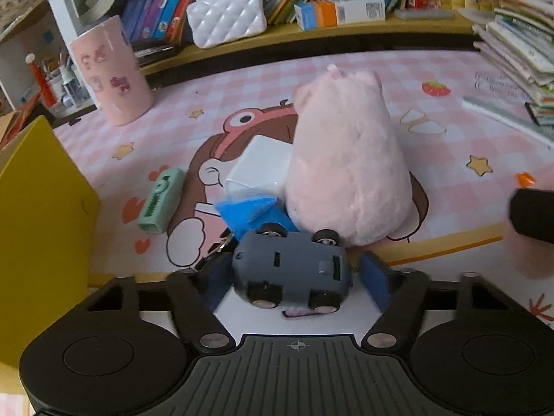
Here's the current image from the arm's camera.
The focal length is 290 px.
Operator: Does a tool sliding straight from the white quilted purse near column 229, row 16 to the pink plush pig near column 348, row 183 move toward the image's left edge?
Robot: No
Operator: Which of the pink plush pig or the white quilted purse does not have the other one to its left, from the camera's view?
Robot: The white quilted purse
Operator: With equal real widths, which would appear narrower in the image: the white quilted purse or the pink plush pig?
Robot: The white quilted purse
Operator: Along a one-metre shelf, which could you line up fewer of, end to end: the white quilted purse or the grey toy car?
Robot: The white quilted purse
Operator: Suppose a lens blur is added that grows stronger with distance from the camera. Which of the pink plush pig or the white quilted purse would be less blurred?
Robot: The pink plush pig
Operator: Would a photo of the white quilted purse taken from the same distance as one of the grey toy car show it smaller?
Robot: No
